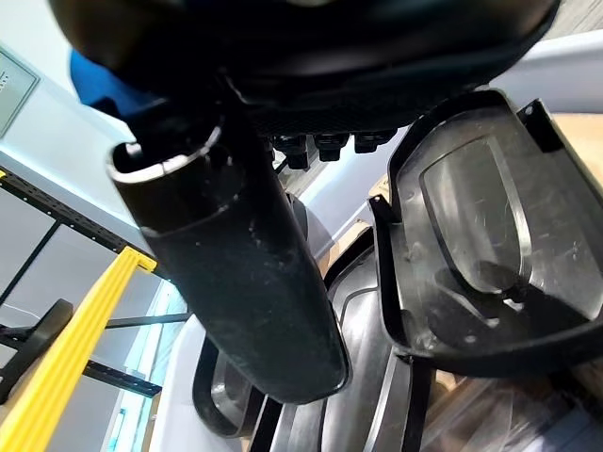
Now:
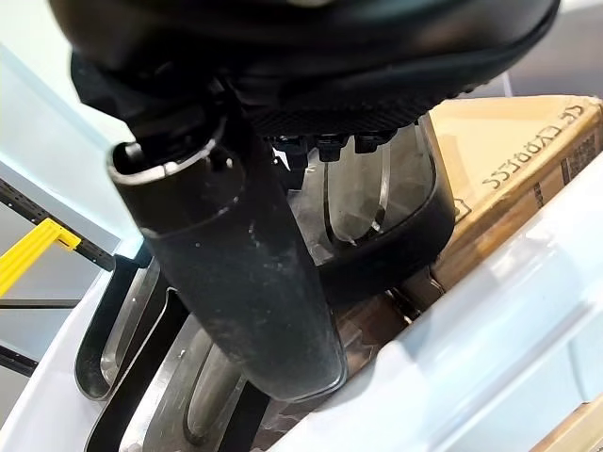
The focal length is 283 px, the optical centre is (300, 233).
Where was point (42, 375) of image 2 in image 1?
[168, 408]
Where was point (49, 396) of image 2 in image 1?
[178, 431]
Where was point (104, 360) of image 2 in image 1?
[214, 390]
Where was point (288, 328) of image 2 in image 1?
on the gripper
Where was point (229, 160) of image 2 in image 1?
on the gripper
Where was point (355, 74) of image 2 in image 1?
on the gripper
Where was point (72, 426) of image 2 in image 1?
out of view
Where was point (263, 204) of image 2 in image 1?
on the gripper
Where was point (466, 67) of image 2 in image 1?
on the gripper
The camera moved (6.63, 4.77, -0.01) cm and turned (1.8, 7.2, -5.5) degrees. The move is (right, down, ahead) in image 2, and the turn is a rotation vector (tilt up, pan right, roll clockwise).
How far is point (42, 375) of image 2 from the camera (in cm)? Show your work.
Same point in image 1: (168, 408)
Lens distortion: small
Without the rotation = (168, 408) rotated by (-1.8, -7.2, 5.5) degrees = (100, 418)
Parallax in x = 100 - 42 = 58 px
Pixels from centre = 100 - 300 = -200 px
Depth = (focal length * move right - pixels from centre * move ahead) / parallax = (283 * 6.63 - (-200) * (-0.01)) / 58 = (1876.29 - 2) / 58 = 1874.29 / 58 = 32.3 cm
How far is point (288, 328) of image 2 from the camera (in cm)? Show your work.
Same point in image 1: it moves with the camera, so can't triangulate
Depth by eye ≈ 7.4 cm
